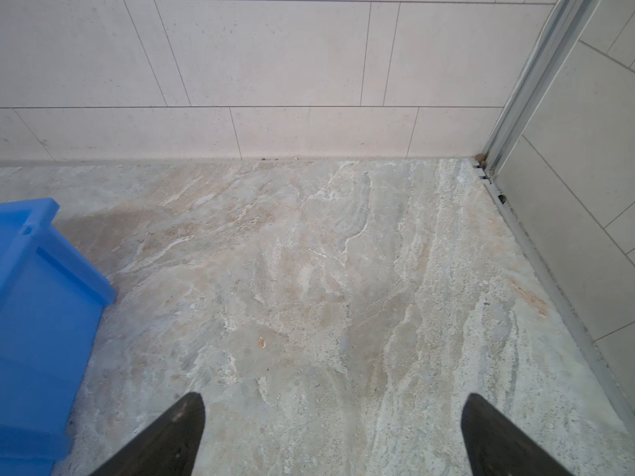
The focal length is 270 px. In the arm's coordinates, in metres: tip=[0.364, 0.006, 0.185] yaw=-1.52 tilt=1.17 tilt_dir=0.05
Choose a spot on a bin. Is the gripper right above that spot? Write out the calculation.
Bin: at (22, 309)
Going straight down, the gripper lands at: (331, 454)
Error right in the picture ≈ -0.241 m
Error up in the picture ≈ 0.074 m
Picture right, in the arm's axes = (cos(yaw), sin(yaw)) = (cos(-1.52), sin(-1.52)) = (0.051, -0.999)
Picture up, in the arm's axes = (-sin(yaw), cos(yaw)) = (0.999, 0.051)
Move = error right · picture right + error up · picture up = -0.241 · (0.051, -0.999) + 0.074 · (0.999, 0.051) = (0.062, 0.245) m
New position = tip + move = (0.364, 0.006) + (0.062, 0.245) = (0.426, 0.251) m
Distance to move = √(0.062² + 0.245²) = 0.253 m
Lined up (within 0.02 m)? 0.253 ≥ 0.02, so no
